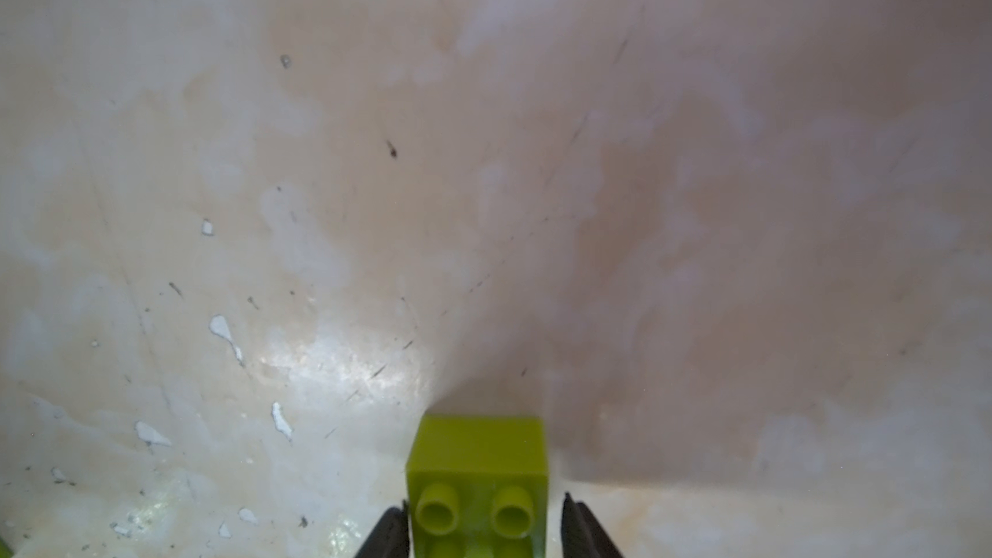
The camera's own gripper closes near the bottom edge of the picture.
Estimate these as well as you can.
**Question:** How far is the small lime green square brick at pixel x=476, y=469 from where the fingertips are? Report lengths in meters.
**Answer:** 0.020m

